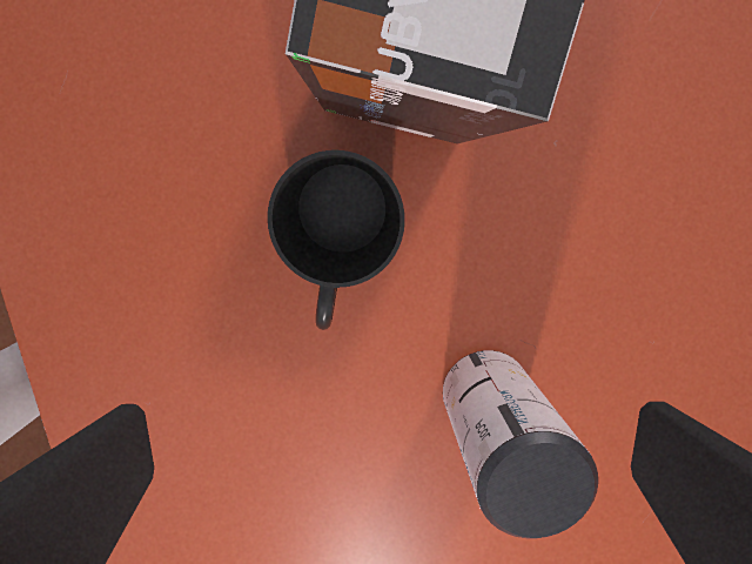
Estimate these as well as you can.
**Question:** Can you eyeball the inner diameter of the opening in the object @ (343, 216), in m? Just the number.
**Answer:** 0.070

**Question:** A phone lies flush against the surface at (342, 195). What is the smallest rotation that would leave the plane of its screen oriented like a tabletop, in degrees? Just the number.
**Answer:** 0

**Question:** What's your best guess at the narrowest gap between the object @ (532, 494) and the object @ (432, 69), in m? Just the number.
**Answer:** 0.152

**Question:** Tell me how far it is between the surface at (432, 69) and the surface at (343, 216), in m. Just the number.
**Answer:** 0.182

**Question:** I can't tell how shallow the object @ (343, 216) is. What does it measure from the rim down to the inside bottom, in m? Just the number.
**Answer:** 0.075

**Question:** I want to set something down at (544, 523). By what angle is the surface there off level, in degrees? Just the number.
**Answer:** 0

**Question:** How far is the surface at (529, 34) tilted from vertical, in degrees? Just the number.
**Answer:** 90

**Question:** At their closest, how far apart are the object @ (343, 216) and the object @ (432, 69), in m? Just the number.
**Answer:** 0.024

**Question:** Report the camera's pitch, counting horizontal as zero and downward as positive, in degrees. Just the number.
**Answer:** 76

